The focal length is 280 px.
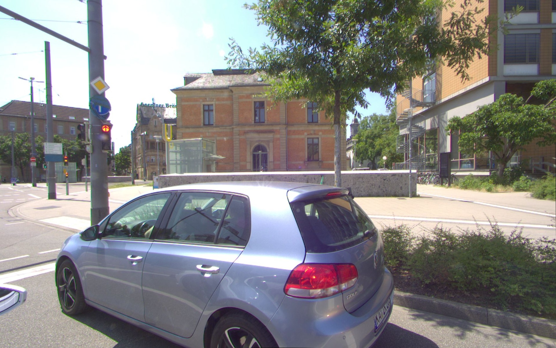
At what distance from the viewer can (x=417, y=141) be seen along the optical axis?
35261 millimetres

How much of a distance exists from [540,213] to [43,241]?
14696 mm

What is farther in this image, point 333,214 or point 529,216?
point 529,216

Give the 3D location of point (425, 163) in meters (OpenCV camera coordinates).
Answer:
(14.71, -1.51, 28.39)

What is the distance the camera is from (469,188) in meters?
18.9

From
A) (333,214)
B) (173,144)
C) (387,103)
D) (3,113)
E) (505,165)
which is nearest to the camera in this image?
(333,214)

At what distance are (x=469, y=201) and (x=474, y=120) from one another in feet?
34.9

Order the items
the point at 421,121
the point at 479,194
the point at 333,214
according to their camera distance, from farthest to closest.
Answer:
the point at 421,121 → the point at 479,194 → the point at 333,214

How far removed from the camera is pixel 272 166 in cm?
3255

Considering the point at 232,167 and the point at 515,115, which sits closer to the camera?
the point at 515,115

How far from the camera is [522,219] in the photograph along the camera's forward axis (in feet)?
26.8

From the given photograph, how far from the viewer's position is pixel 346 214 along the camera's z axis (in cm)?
278

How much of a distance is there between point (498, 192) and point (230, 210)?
1912 centimetres

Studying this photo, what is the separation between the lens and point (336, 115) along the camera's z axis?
15.5 ft

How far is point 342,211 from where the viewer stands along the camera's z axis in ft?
9.14

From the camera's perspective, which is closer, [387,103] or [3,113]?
[387,103]

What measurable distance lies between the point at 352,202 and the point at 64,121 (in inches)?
3692

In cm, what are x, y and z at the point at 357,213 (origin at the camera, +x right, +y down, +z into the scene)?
(71, 29, 254)

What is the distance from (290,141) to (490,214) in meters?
25.5

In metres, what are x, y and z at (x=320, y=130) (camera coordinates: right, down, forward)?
(4.88, -5.42, 33.03)

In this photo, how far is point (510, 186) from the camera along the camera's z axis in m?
18.3

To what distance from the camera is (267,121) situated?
107 feet

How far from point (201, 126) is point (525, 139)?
96.3ft
